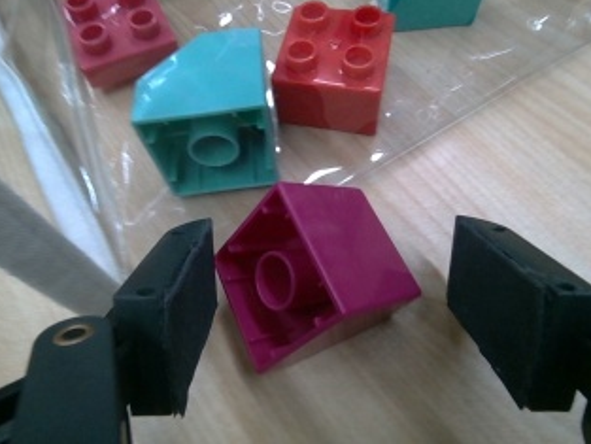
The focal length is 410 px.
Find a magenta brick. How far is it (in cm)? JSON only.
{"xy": [320, 269], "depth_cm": 7.8}
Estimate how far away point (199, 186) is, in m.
0.118
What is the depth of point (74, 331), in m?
0.060
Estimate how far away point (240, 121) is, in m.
0.100
